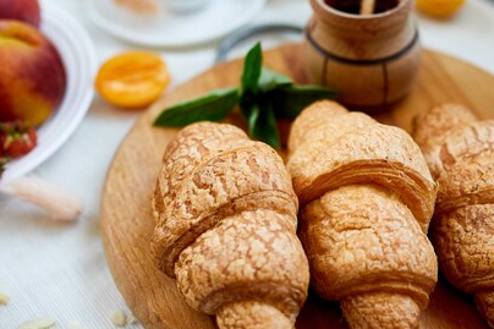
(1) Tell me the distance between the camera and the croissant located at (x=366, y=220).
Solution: Approximately 0.592 m
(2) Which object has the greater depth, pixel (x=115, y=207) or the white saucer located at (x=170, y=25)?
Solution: The white saucer located at (x=170, y=25)
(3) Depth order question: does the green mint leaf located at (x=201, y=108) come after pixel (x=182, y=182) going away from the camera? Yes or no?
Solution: Yes
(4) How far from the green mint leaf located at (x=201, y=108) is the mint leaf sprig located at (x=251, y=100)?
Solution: Approximately 0.034 m
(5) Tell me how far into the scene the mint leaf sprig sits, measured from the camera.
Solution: Approximately 0.714 m
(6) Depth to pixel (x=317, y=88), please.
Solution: Approximately 0.708 m
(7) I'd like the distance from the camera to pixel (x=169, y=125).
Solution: Approximately 0.709 m
